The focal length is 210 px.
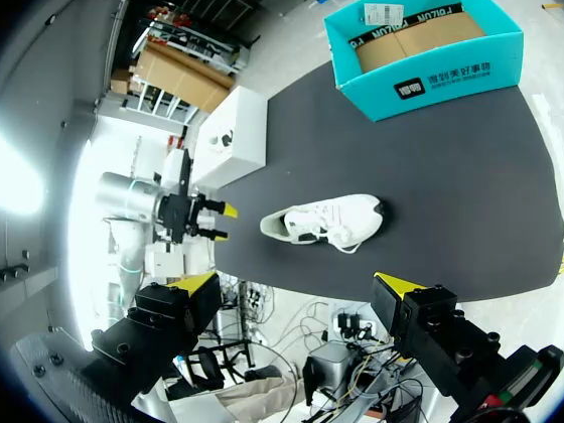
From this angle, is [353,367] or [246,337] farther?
[246,337]

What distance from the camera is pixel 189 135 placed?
453.9 cm

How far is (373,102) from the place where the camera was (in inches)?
14.42

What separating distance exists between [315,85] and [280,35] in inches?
107.96

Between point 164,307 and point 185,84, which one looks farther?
point 185,84

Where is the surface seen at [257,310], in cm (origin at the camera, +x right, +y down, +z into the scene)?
(-25.0, 95.8, 190.0)

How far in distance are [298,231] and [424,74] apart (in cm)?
42.4

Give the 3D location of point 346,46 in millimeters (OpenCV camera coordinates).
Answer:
(168, -446, 432)

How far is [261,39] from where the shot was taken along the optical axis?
2.741 metres

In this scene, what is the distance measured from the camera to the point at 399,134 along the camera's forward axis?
0.393 metres

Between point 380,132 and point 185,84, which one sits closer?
point 380,132

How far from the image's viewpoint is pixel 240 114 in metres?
0.677

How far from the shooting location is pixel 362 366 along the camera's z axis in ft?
2.976

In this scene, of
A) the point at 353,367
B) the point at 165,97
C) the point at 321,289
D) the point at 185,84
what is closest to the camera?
the point at 321,289

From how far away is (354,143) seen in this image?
482mm

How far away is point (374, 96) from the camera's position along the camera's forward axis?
345 mm

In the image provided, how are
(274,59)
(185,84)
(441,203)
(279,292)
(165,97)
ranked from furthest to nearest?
(165,97)
(185,84)
(274,59)
(279,292)
(441,203)

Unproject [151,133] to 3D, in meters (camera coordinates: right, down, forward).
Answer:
(-3.236, -1.845, 4.268)

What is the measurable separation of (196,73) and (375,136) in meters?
3.536

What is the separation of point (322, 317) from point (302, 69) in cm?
228.3

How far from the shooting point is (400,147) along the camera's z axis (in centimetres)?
39.2

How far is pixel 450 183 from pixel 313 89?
0.504 m

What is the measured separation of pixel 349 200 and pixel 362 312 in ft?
2.969
